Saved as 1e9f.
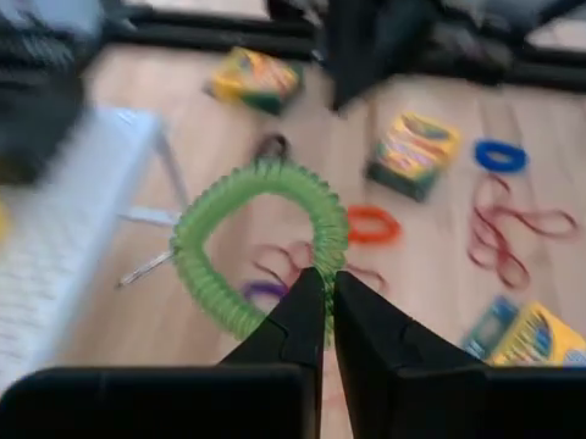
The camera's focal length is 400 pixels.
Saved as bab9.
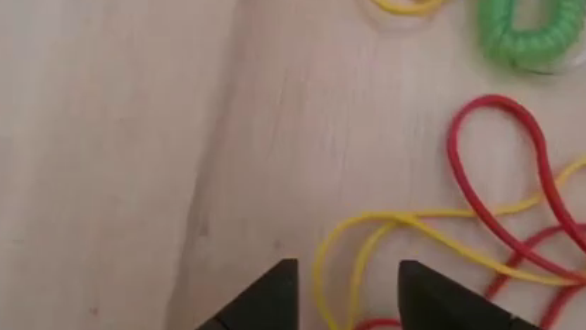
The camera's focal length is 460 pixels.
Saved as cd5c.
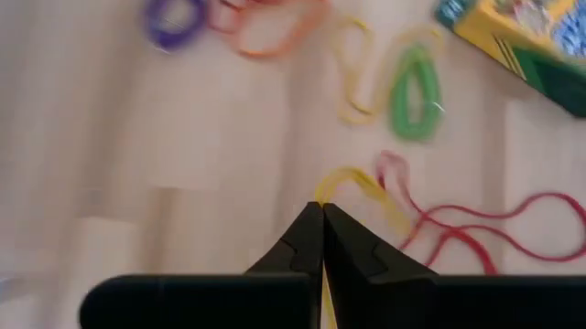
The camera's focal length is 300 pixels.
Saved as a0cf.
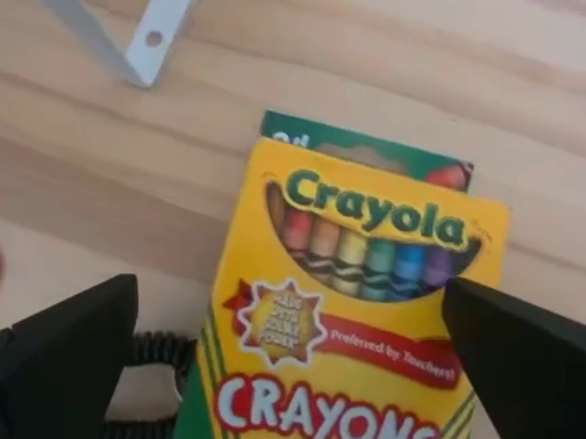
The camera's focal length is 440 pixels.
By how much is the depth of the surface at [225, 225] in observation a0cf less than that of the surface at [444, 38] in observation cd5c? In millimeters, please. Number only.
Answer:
45
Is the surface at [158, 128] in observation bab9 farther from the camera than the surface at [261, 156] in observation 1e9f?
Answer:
no
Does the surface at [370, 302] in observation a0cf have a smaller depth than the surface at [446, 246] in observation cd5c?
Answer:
yes
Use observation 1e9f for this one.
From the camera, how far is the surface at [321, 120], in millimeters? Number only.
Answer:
491
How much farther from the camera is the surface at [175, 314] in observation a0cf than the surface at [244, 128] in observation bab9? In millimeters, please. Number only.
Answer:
21
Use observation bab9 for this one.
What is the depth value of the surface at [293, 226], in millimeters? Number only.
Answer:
119
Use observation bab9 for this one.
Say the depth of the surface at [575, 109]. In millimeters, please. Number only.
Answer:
128
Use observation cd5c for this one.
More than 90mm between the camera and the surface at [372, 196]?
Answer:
yes
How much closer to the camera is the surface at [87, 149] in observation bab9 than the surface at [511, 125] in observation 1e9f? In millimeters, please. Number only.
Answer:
369
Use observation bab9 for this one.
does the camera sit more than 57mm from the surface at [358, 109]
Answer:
yes
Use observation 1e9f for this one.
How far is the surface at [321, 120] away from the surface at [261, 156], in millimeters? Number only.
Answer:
96
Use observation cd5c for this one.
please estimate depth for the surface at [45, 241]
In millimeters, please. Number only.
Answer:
197
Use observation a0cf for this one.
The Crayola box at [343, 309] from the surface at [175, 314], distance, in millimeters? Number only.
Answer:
59
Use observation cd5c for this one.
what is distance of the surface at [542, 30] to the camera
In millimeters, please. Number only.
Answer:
166
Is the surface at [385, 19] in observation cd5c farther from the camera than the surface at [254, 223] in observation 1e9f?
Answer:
no
